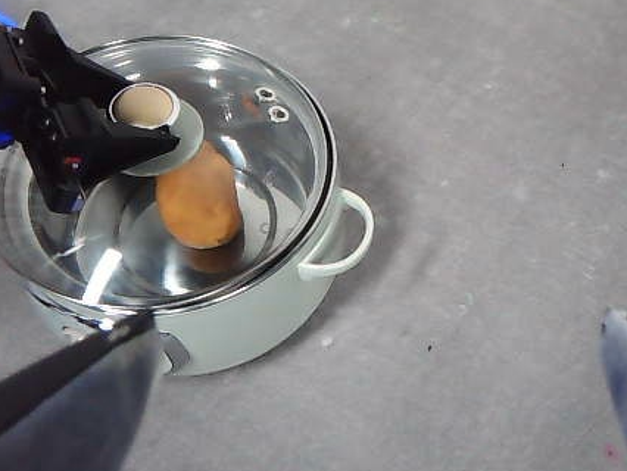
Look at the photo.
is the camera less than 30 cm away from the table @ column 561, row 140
no
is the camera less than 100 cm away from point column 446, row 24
yes
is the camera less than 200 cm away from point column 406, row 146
yes
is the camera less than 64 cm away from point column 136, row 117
yes
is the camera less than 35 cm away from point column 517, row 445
no
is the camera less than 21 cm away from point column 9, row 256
no
